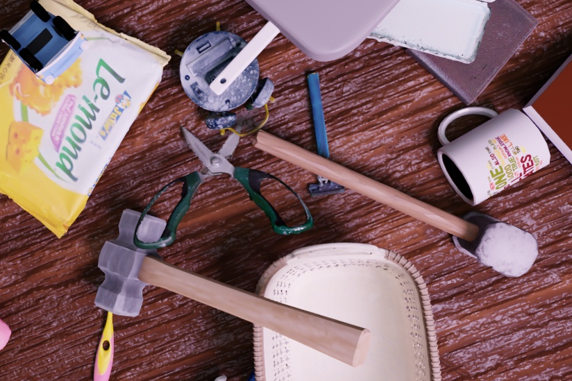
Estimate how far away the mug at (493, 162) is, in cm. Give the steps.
Edges: (444, 175), (535, 124)
True span ≈ 11.8 cm
Span in the image = √((535 − 444)² + (175 − 124)²) = 104 px
Focal length ≈ 640 px
Depth = focal length × true span ÷ span in the image = 640 × 11.8 ÷ 104 = 72.6 cm
